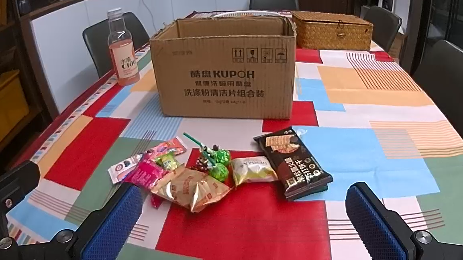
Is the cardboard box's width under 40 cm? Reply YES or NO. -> YES
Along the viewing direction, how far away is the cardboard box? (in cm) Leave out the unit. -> 37.8
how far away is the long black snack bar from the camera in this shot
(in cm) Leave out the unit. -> 28.4
